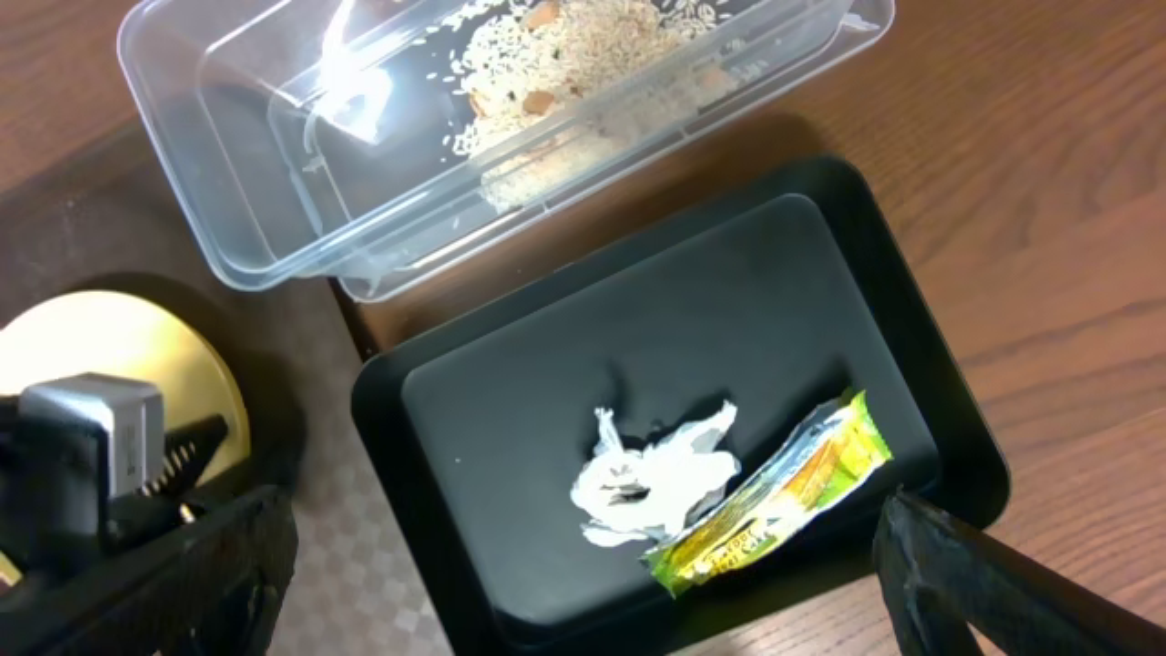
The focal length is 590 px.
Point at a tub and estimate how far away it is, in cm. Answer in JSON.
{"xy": [274, 237], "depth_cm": 26.7}
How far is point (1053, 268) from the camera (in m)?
0.290
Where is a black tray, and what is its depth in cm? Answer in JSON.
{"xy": [545, 365], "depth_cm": 32.1}
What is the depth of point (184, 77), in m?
0.267
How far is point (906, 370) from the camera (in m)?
0.295
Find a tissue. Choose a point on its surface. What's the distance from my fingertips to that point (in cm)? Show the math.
Where the fingertips would meet: pixel (576, 543), depth ≈ 9.5 cm
Tissue: pixel (649, 476), depth ≈ 29.6 cm
Ahead = object depth - fingertip depth = 29.6 - 9.5 = 20.1 cm
Right of the fingertips ≈ 3.6 cm
Down from the fingertips ≈ 4.1 cm
Distance = √(ahead² + right² + down²) = √(20.1² + 3.6² + 4.1²) = 20.8 cm
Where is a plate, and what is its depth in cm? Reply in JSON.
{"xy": [110, 356], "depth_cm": 35.4}
